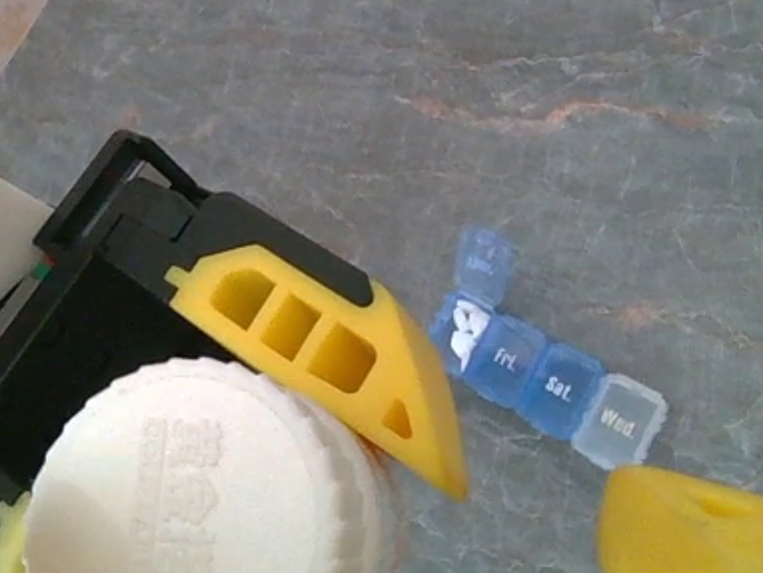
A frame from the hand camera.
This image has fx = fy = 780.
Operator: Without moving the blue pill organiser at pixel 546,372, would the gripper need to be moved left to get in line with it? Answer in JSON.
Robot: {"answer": false}
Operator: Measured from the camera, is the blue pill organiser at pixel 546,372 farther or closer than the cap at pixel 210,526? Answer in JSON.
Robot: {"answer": "farther"}
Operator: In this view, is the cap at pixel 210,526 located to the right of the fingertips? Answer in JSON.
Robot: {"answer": false}
